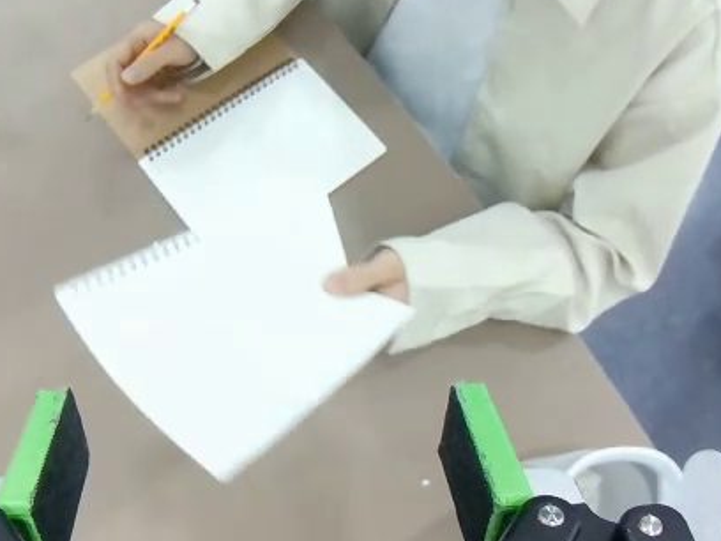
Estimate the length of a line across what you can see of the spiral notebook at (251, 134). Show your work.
Real size ≈ 20.9 cm
Opposite edges: (150, 178), (337, 98)
Size in pixels = √((337 − 150)² + (178 − 98)²) = 203 px
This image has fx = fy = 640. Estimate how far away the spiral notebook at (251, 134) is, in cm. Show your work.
Depth = focal length × real size / size in pixels = 640 × 20.9 / 203 = 65.9 cm
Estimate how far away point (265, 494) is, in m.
0.521
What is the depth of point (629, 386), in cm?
152.4
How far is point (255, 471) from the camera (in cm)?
52.6
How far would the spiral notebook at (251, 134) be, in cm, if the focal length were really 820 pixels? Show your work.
Depth = focal length × real size / size in pixels = 820 × 20.9 / 203 = 84.4 cm
